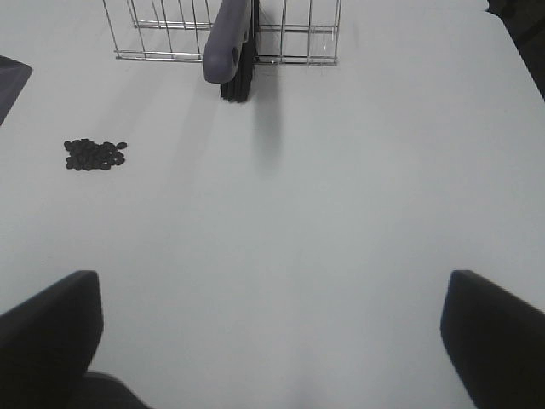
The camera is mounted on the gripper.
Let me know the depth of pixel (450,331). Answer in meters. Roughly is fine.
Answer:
0.12 meters.
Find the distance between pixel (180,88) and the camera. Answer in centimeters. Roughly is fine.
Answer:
55 centimeters, roughly.
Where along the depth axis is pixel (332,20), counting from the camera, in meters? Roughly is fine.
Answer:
Approximately 0.65 meters.
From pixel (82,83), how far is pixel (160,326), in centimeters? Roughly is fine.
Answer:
~35 centimeters
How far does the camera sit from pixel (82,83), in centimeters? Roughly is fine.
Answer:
Estimated at 55 centimeters.
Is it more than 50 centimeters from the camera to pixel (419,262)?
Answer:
No
